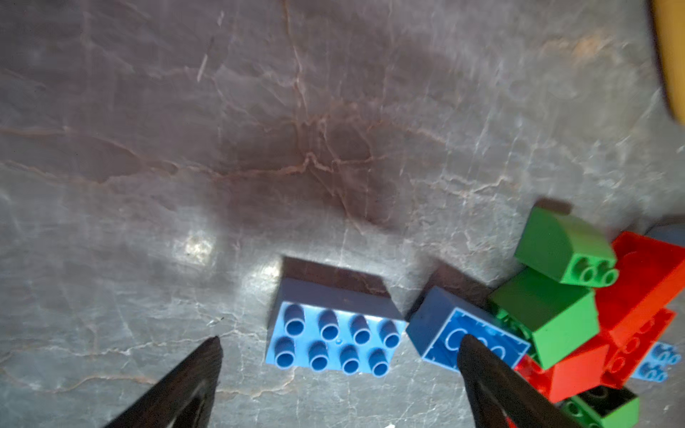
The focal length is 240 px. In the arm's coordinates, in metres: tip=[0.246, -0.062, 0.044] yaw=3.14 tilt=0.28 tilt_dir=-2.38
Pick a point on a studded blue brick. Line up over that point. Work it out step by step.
Studded blue brick: at (335, 333)
Where the gripper would land: (329, 319)
Gap right in the picture ≈ 0.002 m
Gap up in the picture ≈ -0.006 m
Picture right, in the arm's axes = (cos(yaw), sin(yaw)) = (cos(3.14), sin(3.14)) = (-1.000, 0.002)
Picture up, in the arm's axes = (-sin(yaw), cos(yaw)) = (-0.002, -1.000)
Move = gap right × picture right + gap up × picture up = 0.002 × (-1.000, 0.002) + (-0.006) × (-0.002, -1.000) = (-0.002, 0.006) m
Target = tip + move = (0.246, -0.062) + (-0.002, 0.006) = (0.244, -0.056) m
Length of the move = √((-0.002)² + 0.006²) = 0.006 m
Lined up already (within 0.02 m)? 0.006 < 0.02, so yes
